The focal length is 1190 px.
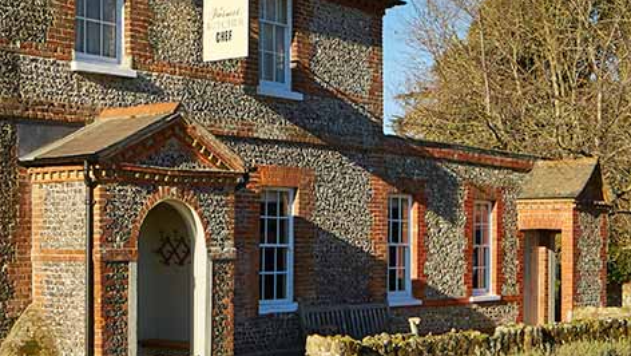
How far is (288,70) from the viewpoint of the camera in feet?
66.2

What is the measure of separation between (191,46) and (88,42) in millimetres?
2001

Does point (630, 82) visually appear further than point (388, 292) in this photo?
Yes

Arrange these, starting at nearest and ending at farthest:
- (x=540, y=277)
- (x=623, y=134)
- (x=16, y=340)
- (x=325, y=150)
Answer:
(x=16, y=340) → (x=325, y=150) → (x=540, y=277) → (x=623, y=134)

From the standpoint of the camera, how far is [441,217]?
2367cm

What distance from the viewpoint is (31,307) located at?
15.2 m

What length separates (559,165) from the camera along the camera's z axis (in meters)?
26.2

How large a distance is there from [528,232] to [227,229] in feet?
37.4

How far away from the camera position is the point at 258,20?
19.6 metres

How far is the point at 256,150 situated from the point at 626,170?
53.1 feet

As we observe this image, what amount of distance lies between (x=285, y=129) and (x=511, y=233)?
25.1 feet

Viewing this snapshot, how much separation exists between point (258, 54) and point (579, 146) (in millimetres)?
15145

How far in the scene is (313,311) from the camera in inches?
795

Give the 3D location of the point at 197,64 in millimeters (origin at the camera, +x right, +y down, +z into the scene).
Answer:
(-1813, -1731, 18092)

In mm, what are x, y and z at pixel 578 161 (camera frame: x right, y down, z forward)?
(5648, -371, 26054)

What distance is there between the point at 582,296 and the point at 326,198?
24.2ft

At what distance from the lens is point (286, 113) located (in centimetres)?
1995

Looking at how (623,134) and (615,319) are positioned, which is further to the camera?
(623,134)

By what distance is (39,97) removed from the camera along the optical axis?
1542 centimetres

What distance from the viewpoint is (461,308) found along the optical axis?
24.1 meters

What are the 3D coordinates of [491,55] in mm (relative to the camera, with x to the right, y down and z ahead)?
(5160, -3605, 35226)

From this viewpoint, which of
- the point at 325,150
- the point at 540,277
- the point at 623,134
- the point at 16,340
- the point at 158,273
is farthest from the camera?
the point at 623,134

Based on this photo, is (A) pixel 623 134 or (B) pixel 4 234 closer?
(B) pixel 4 234
